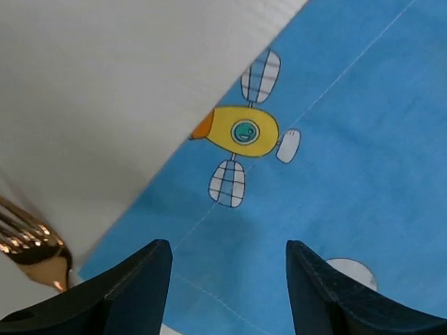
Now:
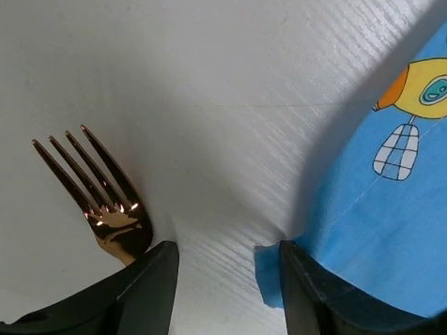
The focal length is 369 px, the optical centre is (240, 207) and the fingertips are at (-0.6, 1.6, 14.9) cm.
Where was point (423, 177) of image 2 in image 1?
[253, 204]
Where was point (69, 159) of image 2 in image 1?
out of view
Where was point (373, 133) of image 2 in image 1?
[196, 161]
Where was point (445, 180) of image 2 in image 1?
[271, 206]
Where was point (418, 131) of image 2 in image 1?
[242, 167]
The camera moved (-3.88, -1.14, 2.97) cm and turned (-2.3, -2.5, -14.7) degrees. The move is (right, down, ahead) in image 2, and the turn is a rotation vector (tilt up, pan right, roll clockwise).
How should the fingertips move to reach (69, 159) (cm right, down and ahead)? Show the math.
Match in image 1: out of view, so can't triangulate
Estimated depth: about 13.2 cm
Right of the camera = (x - centre x) * depth / focal length = (69 - 240) * 13.2 / 369 = -6.1 cm
Down from the camera = (y - centre y) * depth / focal length = (159 - 207) * 13.2 / 369 = -1.7 cm
Offset = (right, down, depth) - fingertips = (-6.1, -1.7, 13.2) - (-0.6, 1.6, 14.9) = (-5.5, -3.3, -1.7) cm
Between the fingers? no
